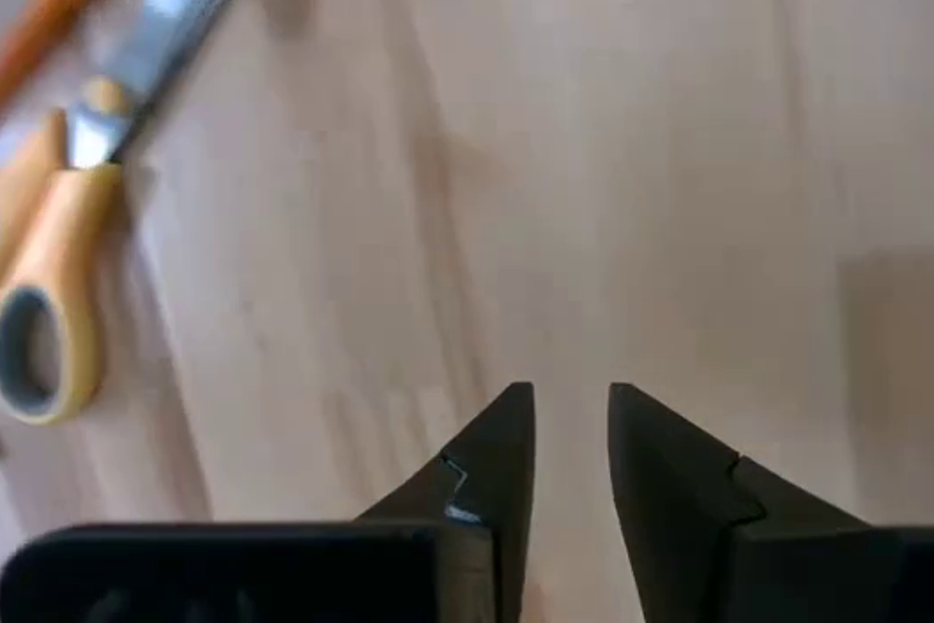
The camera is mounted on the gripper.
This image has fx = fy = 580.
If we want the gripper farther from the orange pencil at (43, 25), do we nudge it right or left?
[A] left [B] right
B

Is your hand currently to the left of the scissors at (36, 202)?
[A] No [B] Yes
A

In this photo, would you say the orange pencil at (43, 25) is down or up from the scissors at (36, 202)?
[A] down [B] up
B

